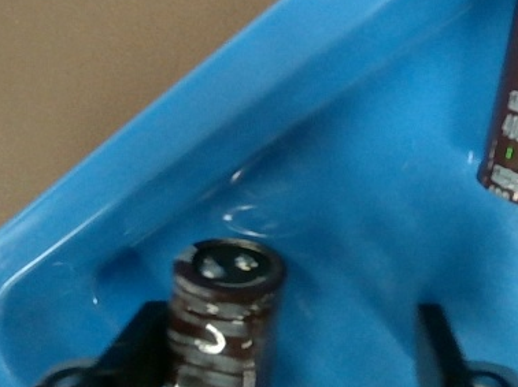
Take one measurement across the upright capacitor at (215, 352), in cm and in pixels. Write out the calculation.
Real size ≈ 2.3 cm
Endpoints: (170, 347), (260, 357)
Size in pixels = √((260 - 170)² + (357 - 347)²) = 91 px
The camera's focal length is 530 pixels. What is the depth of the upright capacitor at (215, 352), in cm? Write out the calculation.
Depth = focal length × real size / size in pixels = 530 × 2.3 / 91 = 13.4 cm
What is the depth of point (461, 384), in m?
0.112
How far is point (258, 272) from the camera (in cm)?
13.7
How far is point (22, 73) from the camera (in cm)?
15.6
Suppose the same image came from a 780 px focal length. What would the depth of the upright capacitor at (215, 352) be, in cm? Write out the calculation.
Depth = focal length × real size / size in pixels = 780 × 2.3 / 91 = 19.7 cm
